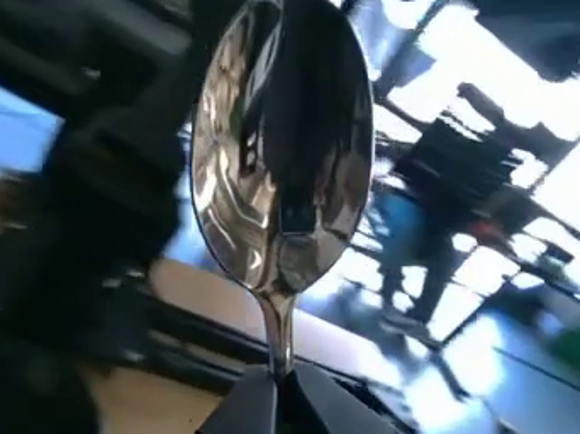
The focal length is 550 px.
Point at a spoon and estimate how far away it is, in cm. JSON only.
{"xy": [284, 107], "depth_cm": 10.3}
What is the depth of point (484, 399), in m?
3.192
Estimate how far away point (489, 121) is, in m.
2.179
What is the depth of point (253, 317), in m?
0.603
